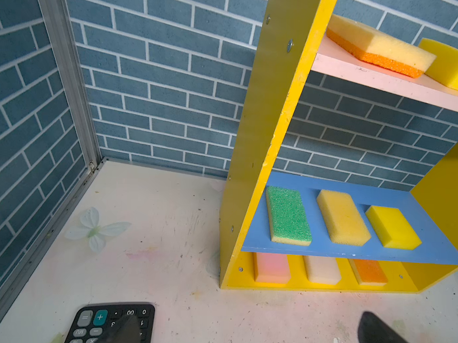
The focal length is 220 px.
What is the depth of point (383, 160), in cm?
69.4
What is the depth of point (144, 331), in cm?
36.3
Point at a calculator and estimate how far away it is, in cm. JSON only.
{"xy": [96, 318], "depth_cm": 36.0}
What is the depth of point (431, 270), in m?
0.529
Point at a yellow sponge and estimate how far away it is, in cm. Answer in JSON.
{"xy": [394, 231], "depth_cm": 43.6}
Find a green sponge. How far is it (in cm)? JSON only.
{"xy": [286, 210], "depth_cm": 41.2}
